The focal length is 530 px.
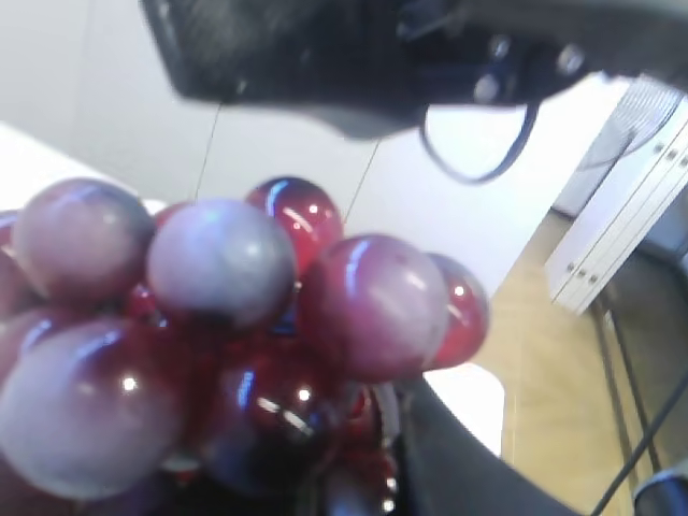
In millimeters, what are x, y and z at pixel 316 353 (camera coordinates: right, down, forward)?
(-4, 16, 75)

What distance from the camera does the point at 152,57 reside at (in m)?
1.267

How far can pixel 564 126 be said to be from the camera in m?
1.044

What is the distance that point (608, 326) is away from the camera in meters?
2.568

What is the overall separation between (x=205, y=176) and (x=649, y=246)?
3.023 meters

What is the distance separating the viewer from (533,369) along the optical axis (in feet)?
6.756

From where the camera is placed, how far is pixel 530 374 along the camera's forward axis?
6.645ft

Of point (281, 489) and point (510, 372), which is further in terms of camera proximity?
point (510, 372)

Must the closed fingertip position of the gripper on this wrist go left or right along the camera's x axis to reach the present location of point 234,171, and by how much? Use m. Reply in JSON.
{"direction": "left", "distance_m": 0.284}

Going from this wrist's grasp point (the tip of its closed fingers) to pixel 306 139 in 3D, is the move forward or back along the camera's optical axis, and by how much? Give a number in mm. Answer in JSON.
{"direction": "forward", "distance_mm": 1142}

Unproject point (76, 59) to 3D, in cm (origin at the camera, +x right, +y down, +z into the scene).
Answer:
(-65.2, -44.1, 130.1)

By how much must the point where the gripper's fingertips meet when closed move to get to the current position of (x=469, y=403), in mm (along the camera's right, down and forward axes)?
(157, 177, 560)

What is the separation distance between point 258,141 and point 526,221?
65.6cm

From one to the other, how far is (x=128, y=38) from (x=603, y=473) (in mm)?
1874

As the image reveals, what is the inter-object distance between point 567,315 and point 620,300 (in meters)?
0.499

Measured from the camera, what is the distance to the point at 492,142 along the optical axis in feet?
3.449

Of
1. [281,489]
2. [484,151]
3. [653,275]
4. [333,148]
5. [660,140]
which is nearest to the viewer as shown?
[281,489]

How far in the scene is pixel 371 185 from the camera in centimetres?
122.8

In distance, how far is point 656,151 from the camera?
89.32 inches

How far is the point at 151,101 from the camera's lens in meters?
1.319

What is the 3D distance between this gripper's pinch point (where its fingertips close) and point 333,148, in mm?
1155

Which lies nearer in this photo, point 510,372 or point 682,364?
point 510,372

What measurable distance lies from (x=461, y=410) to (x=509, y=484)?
635 mm

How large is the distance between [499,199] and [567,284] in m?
1.671

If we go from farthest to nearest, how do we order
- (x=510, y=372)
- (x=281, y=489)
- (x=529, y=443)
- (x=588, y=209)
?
(x=588, y=209) → (x=510, y=372) → (x=529, y=443) → (x=281, y=489)

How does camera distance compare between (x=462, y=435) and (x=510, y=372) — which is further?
(x=510, y=372)

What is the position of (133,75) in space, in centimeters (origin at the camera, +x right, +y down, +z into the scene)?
(-51.4, -40.3, 130.1)
